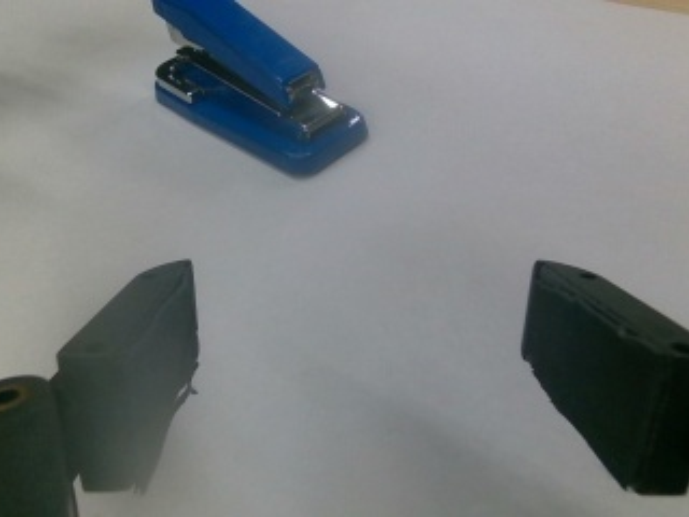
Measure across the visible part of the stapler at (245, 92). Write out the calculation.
True size ≈ 5.5 cm
Endpoints: (221, 134), (279, 36)
Size in the image = √((279 − 221)² + (134 − 36)²) = 114 px
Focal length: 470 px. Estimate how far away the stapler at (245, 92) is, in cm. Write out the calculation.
Distance from the camera = focal length × true size / size in the image = 470 × 5.5 / 114 = 22.7 cm
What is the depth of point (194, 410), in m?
0.146
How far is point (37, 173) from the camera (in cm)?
24.1
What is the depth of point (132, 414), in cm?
6.9
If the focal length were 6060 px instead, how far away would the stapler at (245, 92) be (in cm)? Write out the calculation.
Distance from the camera = focal length × true size / size in the image = 6060 × 5.5 / 114 = 292.4 cm
